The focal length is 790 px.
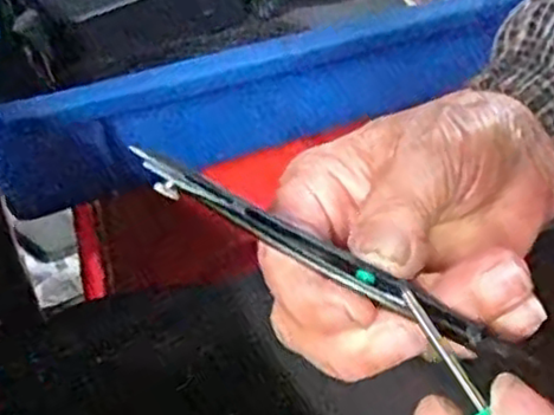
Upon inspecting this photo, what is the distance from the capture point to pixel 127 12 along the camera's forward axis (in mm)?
523

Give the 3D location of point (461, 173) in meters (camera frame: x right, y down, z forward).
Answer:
(0.056, -0.010, 0.239)

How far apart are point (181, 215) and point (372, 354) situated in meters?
0.32

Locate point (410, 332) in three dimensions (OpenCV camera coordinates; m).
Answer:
(0.034, 0.032, 0.203)

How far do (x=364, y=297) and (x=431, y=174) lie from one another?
5.0cm

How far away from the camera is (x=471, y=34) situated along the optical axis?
17.71 inches

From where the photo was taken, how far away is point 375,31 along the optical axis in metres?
0.42

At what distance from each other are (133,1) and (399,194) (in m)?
0.35

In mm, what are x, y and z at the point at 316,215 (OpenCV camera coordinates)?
(12, 2, 238)

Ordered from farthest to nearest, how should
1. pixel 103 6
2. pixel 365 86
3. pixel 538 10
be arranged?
pixel 103 6
pixel 365 86
pixel 538 10

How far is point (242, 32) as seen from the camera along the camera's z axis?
1.913ft

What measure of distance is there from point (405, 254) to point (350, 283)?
0.02 meters

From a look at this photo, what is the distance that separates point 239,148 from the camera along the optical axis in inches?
17.62

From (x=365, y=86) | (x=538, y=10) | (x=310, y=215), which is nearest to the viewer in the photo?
(x=310, y=215)

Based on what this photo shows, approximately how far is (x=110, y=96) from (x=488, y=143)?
0.20 m

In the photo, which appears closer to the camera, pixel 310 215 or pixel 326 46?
pixel 310 215

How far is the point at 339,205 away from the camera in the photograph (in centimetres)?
25.2

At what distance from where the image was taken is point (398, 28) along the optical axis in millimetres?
422

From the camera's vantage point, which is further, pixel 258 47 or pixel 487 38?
pixel 487 38

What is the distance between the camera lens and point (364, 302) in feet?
0.66

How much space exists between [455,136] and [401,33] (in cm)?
19.4

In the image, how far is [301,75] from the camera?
419 millimetres

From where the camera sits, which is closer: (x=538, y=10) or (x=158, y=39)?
(x=538, y=10)
